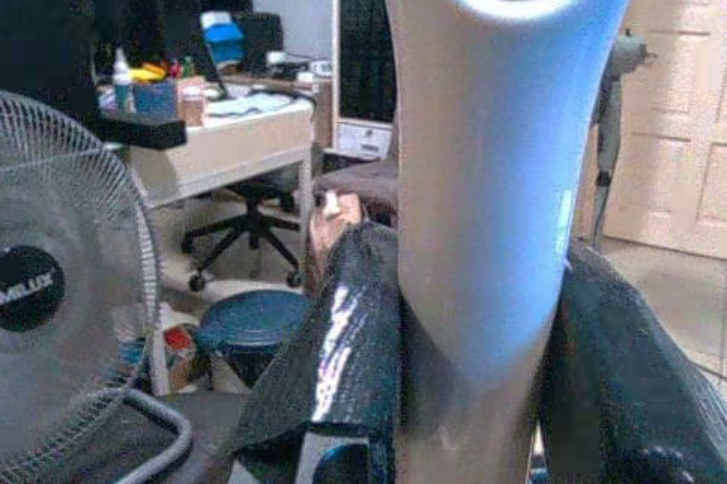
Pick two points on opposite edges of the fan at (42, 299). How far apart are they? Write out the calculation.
True size ~ 46.2 cm
Edge pixels: (42, 105), (42, 472)
Size in the image = 472 - 105 = 367 px
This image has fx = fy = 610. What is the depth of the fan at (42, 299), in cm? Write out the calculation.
Depth = focal length * true size / size in the image = 610 * 46.2 / 367 = 76.8 cm
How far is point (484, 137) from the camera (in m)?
0.063
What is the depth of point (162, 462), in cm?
85.2
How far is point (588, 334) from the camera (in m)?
0.071
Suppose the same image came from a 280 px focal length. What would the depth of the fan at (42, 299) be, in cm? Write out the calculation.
Depth = focal length * true size / size in the image = 280 * 46.2 / 367 = 35.2 cm
